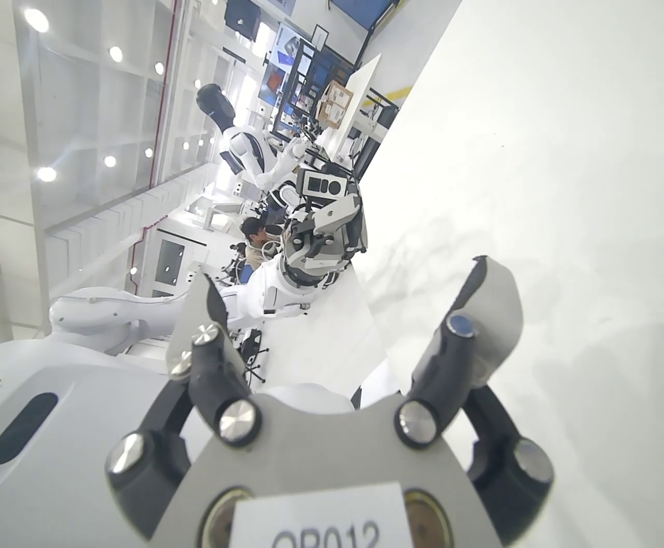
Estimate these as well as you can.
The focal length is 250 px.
(1) Let me know the depth of point (320, 343). Give it in metres.
Solution: 2.34 m
(2) How far away from the viewer does the counter at (517, 155) sit? Give it in metres.
Solution: 0.24 m
(3) Tell me if point (351, 63) is beyond 8.4 m from the camera. Write 1 for yes and 0 for no.
Solution: 0
(4) what is distance of point (66, 313) to the camera
Give it in metres.
Solution: 0.42 m
